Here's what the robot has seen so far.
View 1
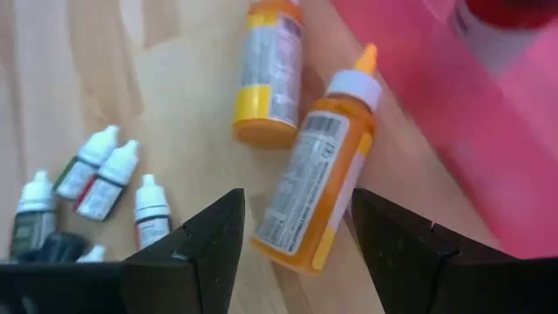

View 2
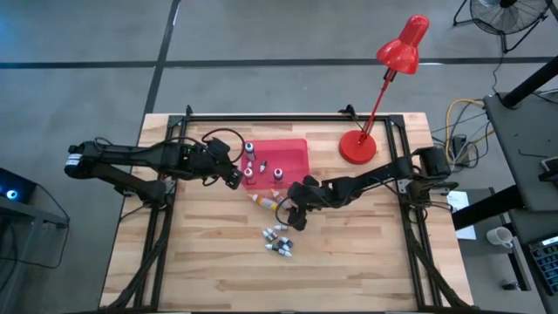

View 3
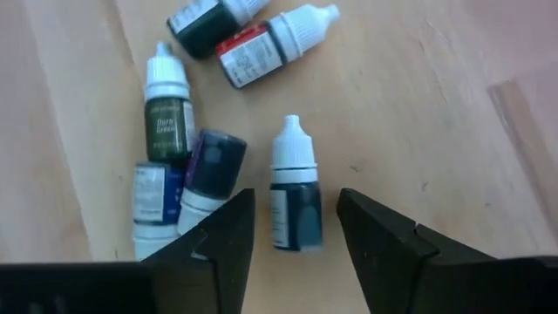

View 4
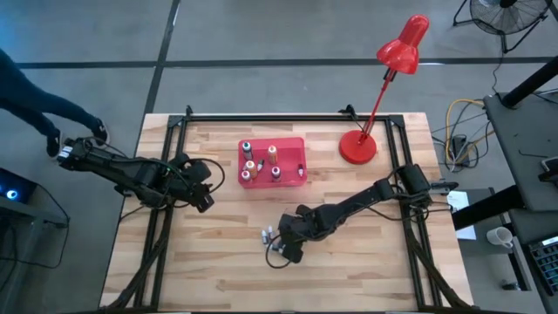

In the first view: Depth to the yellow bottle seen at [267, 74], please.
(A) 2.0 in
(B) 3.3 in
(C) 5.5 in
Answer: (C)
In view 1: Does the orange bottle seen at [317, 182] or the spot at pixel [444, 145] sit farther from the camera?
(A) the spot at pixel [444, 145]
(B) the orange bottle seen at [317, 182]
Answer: (A)
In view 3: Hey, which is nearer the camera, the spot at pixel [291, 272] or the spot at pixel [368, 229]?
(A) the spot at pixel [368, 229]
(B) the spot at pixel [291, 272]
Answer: (A)
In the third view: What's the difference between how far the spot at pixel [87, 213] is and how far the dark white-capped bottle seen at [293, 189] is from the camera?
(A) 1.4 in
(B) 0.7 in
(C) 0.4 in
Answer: (A)
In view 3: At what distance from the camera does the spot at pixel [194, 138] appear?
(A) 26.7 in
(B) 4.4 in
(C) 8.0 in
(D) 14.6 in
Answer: (B)
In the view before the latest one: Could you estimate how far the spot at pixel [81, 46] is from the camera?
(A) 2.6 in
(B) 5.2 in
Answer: (B)
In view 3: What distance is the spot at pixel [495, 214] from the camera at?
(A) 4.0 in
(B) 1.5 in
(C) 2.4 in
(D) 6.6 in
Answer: (A)
